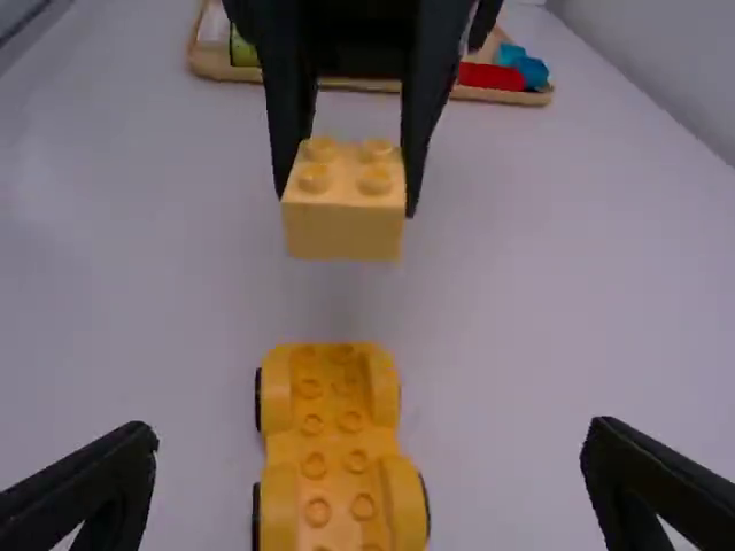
How far away from the fingertips is the car seen at (334, 460) in centimetres? Return JSON.
Answer: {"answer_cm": 8.0}
The gripper needs to line up with the block seen at (346, 227); what side-to-side move does that take in centimetres? Return JSON. Count left as positive.
Answer: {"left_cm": 0.7}
The block seen at (346, 227) — how far ahead of the fingertips along the approach axis in centimetres? Return JSON.
Answer: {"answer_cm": 4.1}
